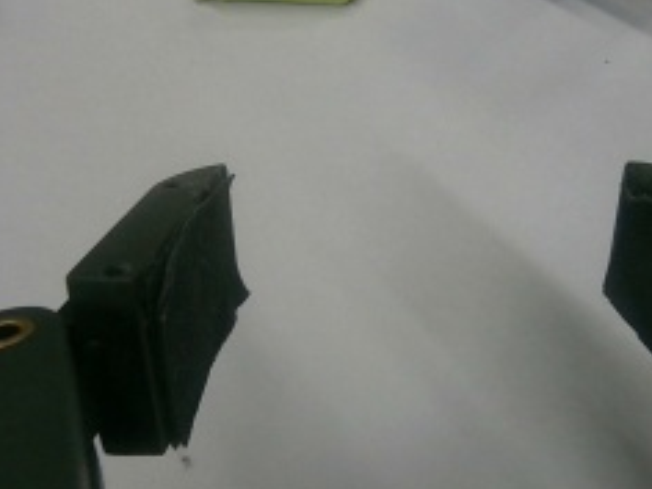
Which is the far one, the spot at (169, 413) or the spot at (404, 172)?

the spot at (404, 172)

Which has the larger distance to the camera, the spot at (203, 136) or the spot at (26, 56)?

the spot at (26, 56)

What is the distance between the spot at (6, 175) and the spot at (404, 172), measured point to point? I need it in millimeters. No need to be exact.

about 142 mm

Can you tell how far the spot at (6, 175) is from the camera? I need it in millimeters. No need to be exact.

about 214 mm

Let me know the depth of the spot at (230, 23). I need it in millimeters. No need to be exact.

about 207 mm

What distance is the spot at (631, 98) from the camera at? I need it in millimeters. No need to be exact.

about 142 mm

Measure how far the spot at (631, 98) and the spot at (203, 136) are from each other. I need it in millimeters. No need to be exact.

about 123 mm

